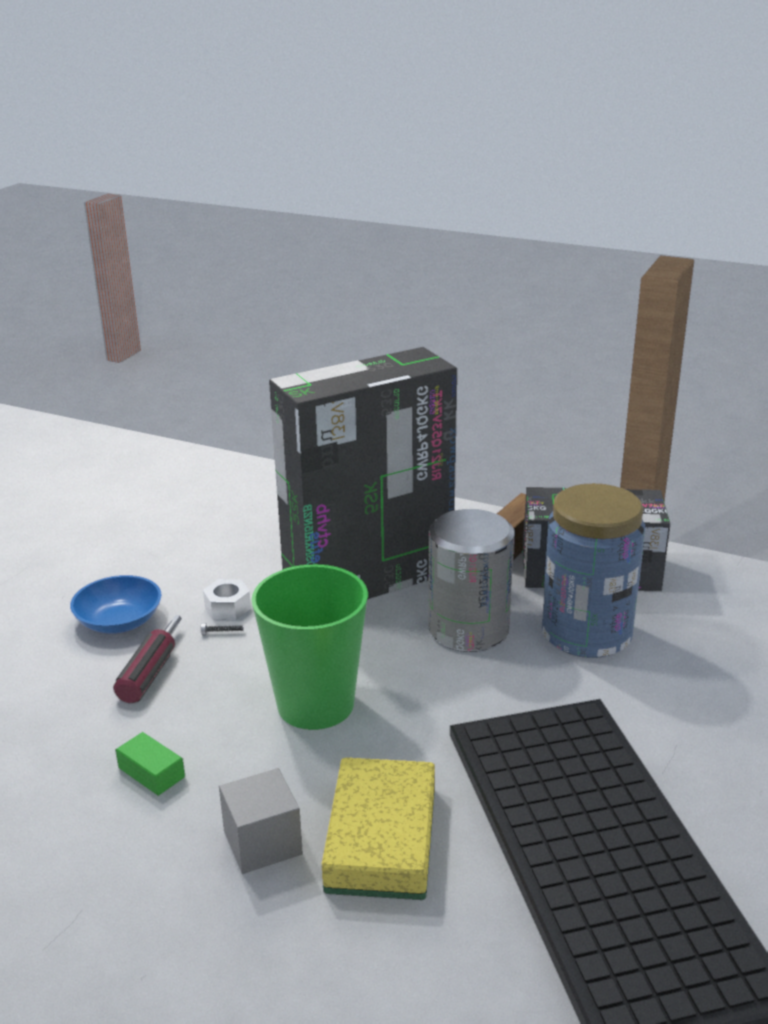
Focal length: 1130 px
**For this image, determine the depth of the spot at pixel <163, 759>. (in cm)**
Somewhere near 85.7 cm.

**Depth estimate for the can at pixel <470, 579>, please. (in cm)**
Depth: 96.3 cm.

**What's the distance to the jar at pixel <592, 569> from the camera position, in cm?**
Its depth is about 94.4 cm.

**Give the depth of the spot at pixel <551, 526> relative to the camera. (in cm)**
Depth: 96.3 cm.

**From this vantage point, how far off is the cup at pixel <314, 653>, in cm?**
Roughly 86.6 cm.

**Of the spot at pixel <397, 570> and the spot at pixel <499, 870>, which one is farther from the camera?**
The spot at pixel <397, 570> is the more distant one.

